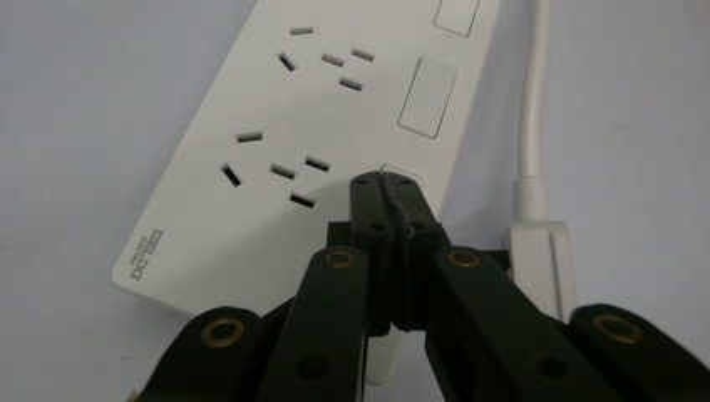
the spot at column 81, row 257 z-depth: 0.126 m
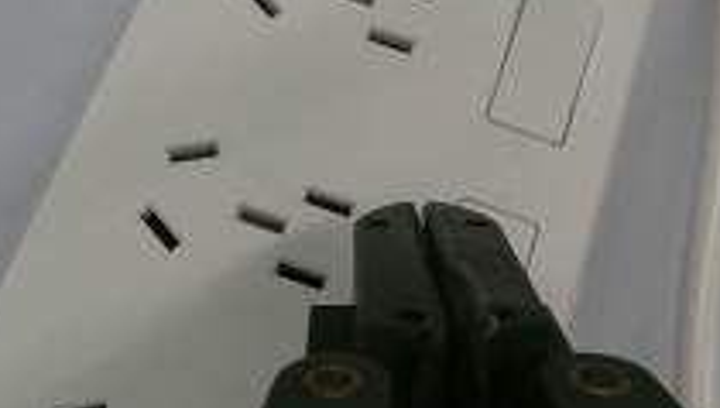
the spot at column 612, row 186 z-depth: 0.148 m
